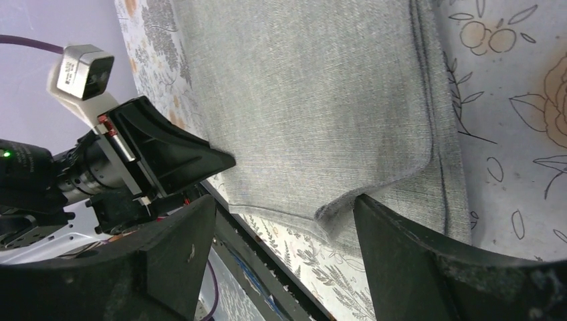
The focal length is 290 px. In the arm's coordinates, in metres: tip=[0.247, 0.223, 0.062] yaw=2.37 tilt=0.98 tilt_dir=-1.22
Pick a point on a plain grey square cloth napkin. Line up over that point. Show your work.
Plain grey square cloth napkin: at (319, 86)
Spot straight below the gripper: (355, 167)
Error right in the image ≈ -0.036 m
Error up in the image ≈ 0.043 m
Image right, in the arm's axes = (cos(yaw), sin(yaw)) = (cos(2.37), sin(2.37)) = (-0.717, 0.697)
Image up, in the arm's axes = (-sin(yaw), cos(yaw)) = (-0.697, -0.717)
Move = error right × image right + error up × image up = -0.036 × (-0.717, 0.697) + 0.043 × (-0.697, -0.717) = (-0.004, -0.056) m
Goal = tip + move = (0.247, 0.223) + (-0.004, -0.056) = (0.243, 0.167) m
Distance to move = √((-0.004)² + (-0.056)²) = 0.056 m
Lined up to begin with (within 0.02 m)? 0.056 ≥ 0.02, so no
